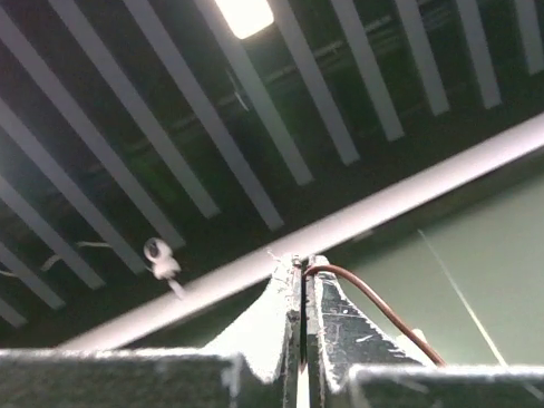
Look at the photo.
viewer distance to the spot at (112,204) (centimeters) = 157
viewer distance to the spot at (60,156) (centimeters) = 146
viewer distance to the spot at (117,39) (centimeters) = 129
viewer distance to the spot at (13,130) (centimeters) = 135
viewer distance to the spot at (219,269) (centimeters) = 160
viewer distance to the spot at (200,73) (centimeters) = 137
